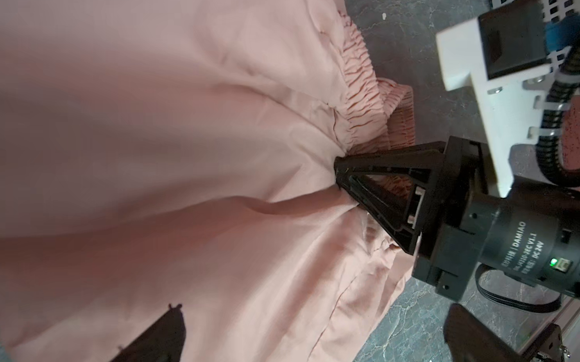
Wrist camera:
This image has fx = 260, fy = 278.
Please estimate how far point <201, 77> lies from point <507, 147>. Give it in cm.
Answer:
16.5 centimeters
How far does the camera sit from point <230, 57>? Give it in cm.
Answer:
15.2 centimeters
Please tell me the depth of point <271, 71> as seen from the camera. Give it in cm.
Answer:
16.0 centimeters
